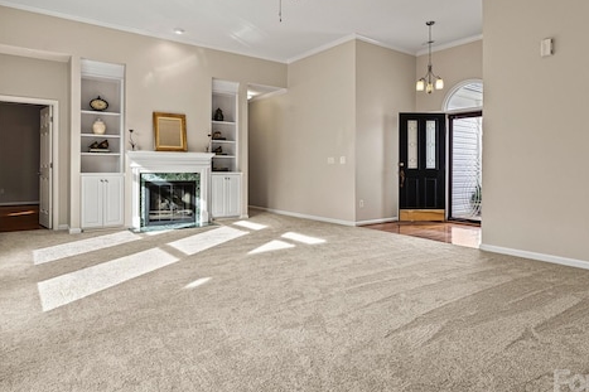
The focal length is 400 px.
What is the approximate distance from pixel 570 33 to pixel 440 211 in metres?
3.99

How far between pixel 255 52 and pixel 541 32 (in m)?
4.69

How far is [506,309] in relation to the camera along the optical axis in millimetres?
2856

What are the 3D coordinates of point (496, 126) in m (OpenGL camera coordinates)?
(2.33, 0.81, -4.73)

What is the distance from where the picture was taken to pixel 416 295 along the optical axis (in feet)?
10.2

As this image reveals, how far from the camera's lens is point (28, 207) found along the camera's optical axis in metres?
9.07

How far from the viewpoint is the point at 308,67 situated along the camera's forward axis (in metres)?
7.58

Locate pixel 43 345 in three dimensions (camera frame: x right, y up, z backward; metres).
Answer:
(-1.36, -0.81, -2.17)

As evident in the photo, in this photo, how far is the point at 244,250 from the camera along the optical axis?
15.5 feet

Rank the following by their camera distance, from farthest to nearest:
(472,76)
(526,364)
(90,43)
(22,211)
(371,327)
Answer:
(22,211), (472,76), (90,43), (371,327), (526,364)

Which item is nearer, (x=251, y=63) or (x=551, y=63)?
(x=551, y=63)

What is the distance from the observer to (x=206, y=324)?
2513 millimetres

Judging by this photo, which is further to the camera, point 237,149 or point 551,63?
point 237,149

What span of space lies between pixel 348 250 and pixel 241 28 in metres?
3.85

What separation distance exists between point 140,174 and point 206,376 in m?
4.94

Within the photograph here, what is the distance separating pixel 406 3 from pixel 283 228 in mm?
3688

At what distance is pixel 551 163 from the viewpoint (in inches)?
169

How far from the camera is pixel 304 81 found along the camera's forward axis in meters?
7.68

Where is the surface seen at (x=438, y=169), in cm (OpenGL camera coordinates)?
(267, 51, -760)

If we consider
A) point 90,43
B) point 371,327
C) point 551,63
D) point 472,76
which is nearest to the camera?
point 371,327

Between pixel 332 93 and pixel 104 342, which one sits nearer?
pixel 104 342

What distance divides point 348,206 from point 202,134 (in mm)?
2828

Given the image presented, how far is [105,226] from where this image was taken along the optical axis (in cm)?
615
